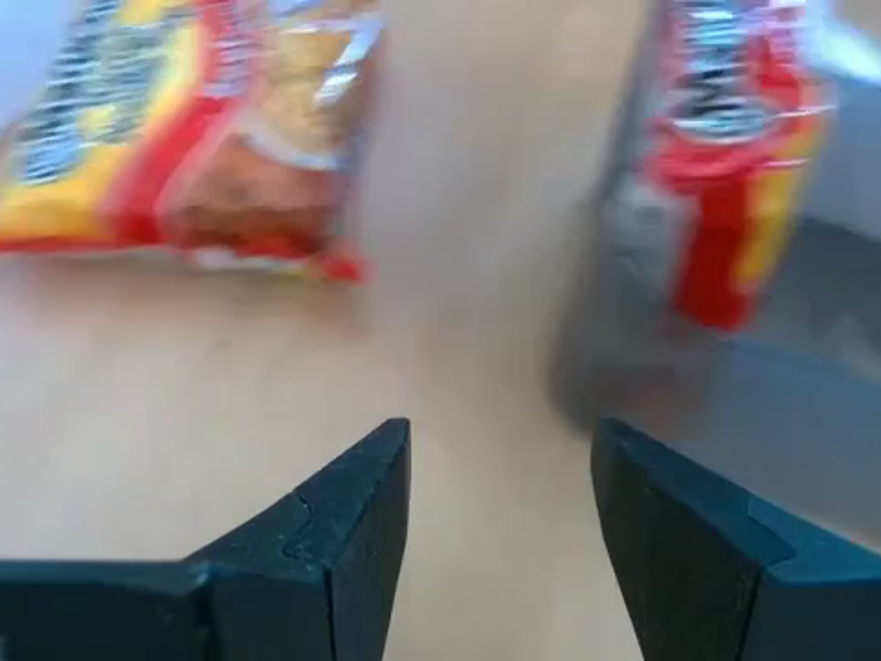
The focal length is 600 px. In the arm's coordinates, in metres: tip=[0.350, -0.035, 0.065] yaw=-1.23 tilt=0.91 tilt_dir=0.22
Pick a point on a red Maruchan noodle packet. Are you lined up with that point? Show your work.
Red Maruchan noodle packet: at (184, 155)
Spot straight below the gripper: (444, 530)
Error right in the image ~ -0.085 m
Error up in the image ~ 0.099 m
Image right, in the arm's axes = (cos(yaw), sin(yaw)) = (cos(-1.23), sin(-1.23)) = (0.334, -0.942)
Image up, in the arm's axes = (-sin(yaw), cos(yaw)) = (0.942, 0.334)
Move = error right * image right + error up * image up = -0.085 * (0.334, -0.942) + 0.099 * (0.942, 0.334) = (0.065, 0.113) m
Goal = tip + move = (0.350, -0.035) + (0.065, 0.113) = (0.415, 0.078) m
Distance to move = sqrt(0.065**2 + 0.113**2) = 0.130 m
Lined up (within 0.02 m)? 0.130 >= 0.02, so no
